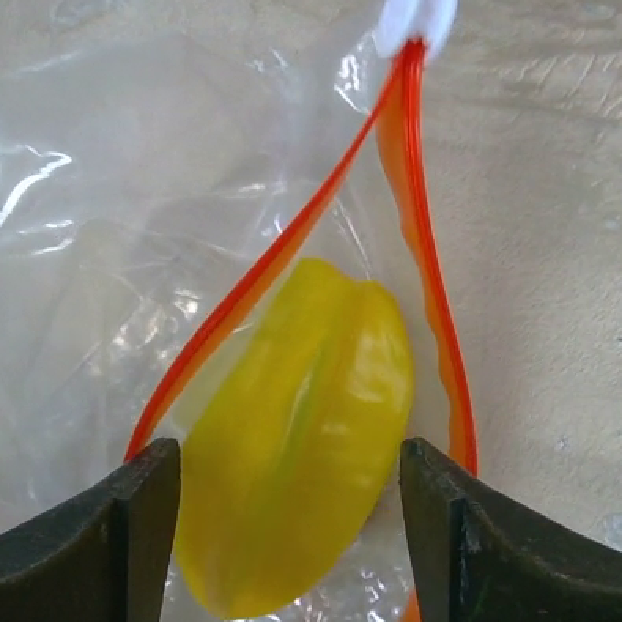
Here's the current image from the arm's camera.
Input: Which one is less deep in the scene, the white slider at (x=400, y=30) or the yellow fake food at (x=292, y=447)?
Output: The yellow fake food
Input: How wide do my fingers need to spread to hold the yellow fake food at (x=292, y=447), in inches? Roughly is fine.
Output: About 2 in
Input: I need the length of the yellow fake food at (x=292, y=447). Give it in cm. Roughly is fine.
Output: About 9 cm
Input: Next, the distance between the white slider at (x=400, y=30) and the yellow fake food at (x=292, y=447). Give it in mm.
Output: About 123 mm
